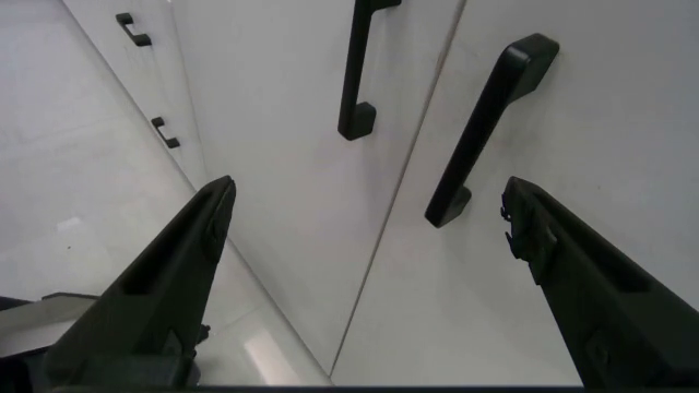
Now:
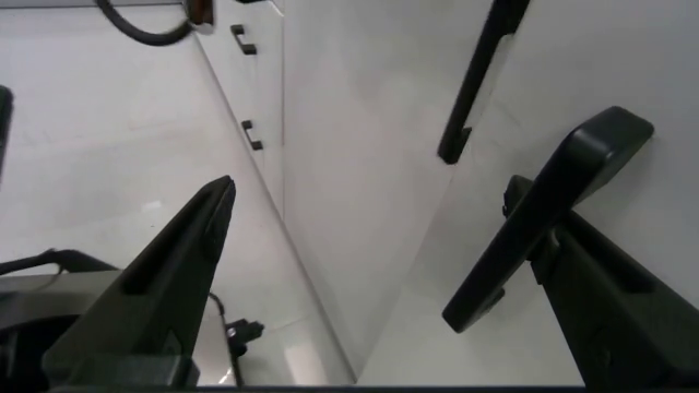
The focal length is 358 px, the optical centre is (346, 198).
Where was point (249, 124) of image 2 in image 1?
[160, 122]
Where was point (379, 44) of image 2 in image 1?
[267, 25]
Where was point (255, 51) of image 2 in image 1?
[149, 42]
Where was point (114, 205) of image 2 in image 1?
[18, 233]
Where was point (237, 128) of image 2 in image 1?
[148, 125]
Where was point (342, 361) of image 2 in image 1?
[300, 341]
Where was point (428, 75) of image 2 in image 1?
[317, 54]
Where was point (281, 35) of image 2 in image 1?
[172, 22]
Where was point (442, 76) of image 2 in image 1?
[329, 54]
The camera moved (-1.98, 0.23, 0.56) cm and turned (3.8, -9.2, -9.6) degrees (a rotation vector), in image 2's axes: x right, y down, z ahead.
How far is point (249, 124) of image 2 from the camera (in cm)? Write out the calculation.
In image 1: (160, 122)
Lens distortion: small
With the camera's turn undone = (160, 122) rotated by (-3.8, 9.2, 9.6) degrees = (241, 127)
Parallax in x = 241 - 249 = -8 px, too small to triangulate
Estimated depth ≈ 86.8 cm
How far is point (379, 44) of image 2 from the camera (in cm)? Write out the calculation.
In image 1: (267, 25)
Lens distortion: small
With the camera's turn undone = (267, 25) rotated by (-3.8, 9.2, 9.6) degrees = (353, 50)
Parallax in x = 353 - 379 = -26 px
Pixels from centre = 353 - 346 = 7 px
Depth = (focal length × move right - pixels from centre × move ahead) / parallax = (358 × (-1.98) - 7 × 0.56) / (-26) = (-708.84 - 3.92) / (-26) = -712.76 / (-26) = 27.4 cm
